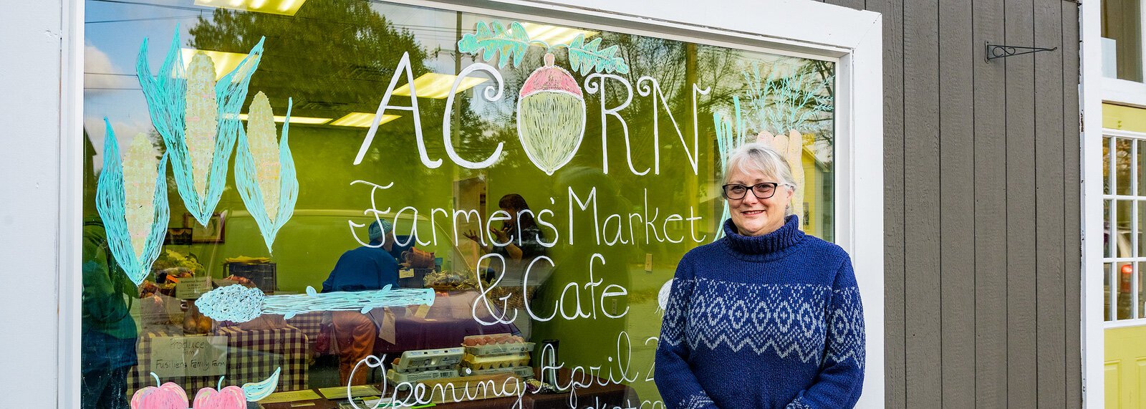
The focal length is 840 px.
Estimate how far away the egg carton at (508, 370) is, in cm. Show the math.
Edges: (463, 373), (534, 373)
True span ≈ 24.9 cm
Apparent span = 534 − 463 = 71 px
Depth = focal length × true span ÷ apparent span = 840 × 24.9 ÷ 71 = 294.6 cm
